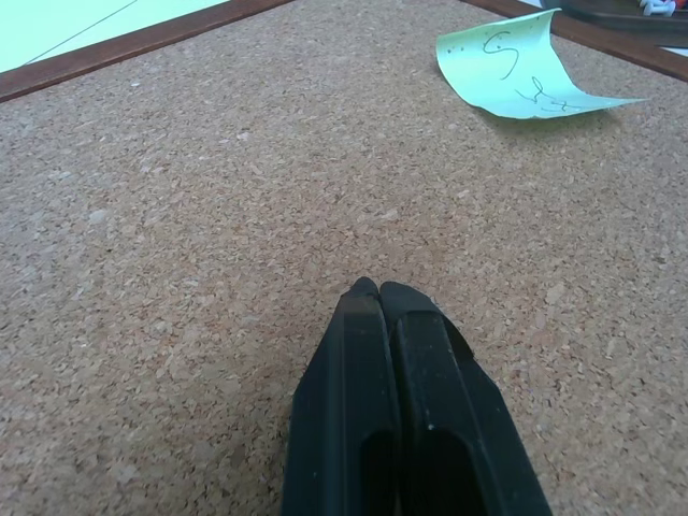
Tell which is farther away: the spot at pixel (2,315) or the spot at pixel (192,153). the spot at pixel (192,153)
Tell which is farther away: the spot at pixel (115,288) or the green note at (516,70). the green note at (516,70)
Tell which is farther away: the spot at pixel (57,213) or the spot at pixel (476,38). the spot at pixel (476,38)
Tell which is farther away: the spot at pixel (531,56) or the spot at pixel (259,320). the spot at pixel (531,56)
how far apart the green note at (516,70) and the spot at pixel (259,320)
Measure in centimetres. 15.3 cm
